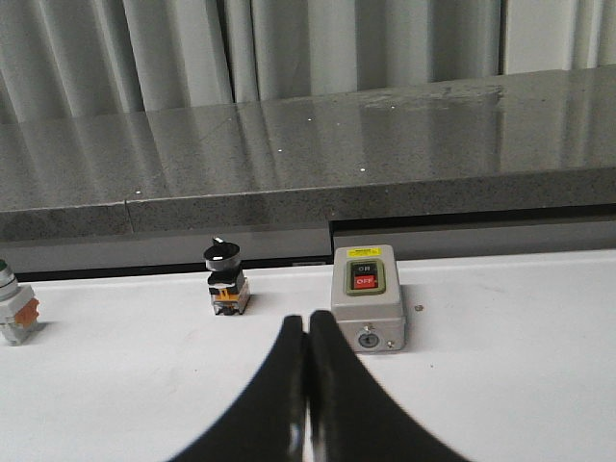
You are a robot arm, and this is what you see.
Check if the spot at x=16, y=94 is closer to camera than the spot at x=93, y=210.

no

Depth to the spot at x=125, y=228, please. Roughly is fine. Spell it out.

fifty-three centimetres

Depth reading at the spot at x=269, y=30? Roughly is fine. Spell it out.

one hundred three centimetres

